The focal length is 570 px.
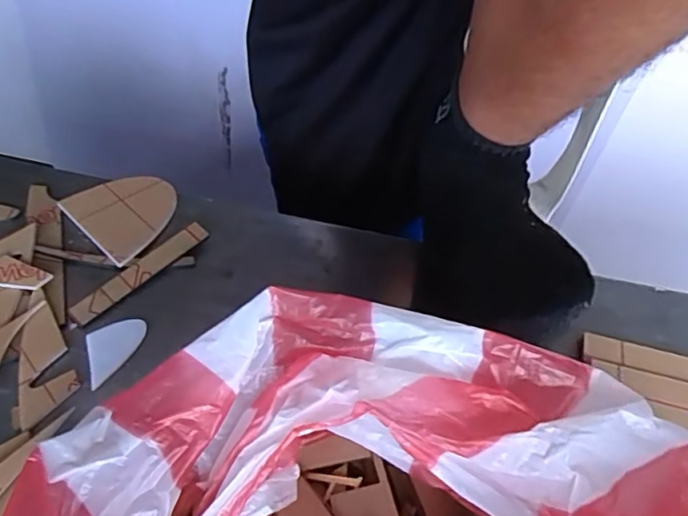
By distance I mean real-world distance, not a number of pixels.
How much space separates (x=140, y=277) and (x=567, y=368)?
0.252m

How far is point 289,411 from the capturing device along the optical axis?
0.229m

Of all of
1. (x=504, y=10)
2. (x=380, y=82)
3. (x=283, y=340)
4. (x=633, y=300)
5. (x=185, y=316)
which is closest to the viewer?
(x=283, y=340)

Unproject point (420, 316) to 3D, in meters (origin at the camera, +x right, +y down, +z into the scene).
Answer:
(0.030, 0.024, 0.244)

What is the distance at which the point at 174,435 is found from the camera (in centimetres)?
23.0

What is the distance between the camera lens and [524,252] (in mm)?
398

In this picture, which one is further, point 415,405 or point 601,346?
point 601,346

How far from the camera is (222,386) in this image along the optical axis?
234 mm

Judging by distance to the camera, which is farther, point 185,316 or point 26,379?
point 185,316

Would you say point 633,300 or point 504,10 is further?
point 633,300

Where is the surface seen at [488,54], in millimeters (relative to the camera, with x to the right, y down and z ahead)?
(70, -104, 319)

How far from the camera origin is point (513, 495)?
22.7 cm

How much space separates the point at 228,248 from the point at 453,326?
20.1 cm

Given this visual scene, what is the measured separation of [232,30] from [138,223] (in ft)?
3.111

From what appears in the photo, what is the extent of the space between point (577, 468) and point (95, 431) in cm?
18.4

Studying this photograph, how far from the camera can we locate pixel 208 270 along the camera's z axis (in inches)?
14.88

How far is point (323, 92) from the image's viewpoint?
519mm

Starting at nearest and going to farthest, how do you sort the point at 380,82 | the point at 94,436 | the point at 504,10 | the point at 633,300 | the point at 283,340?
the point at 94,436, the point at 283,340, the point at 504,10, the point at 633,300, the point at 380,82

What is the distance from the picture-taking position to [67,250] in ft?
1.199

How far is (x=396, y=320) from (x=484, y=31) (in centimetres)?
16.2

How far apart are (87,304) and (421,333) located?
0.218 metres

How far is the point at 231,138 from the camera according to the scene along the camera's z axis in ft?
4.176

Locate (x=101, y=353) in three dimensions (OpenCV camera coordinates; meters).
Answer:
(-0.146, 0.058, 0.320)
